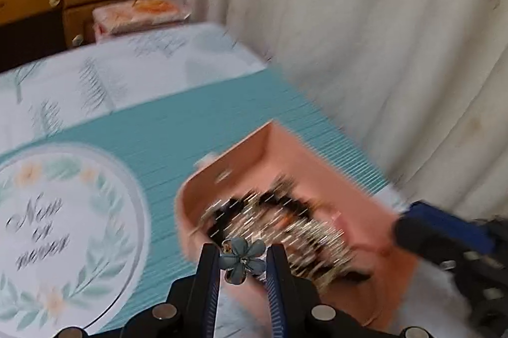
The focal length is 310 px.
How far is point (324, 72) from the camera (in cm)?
47.2
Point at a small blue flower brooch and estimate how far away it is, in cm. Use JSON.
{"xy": [240, 260], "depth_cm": 13.1}
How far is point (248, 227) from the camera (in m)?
0.24
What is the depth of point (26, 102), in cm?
31.7
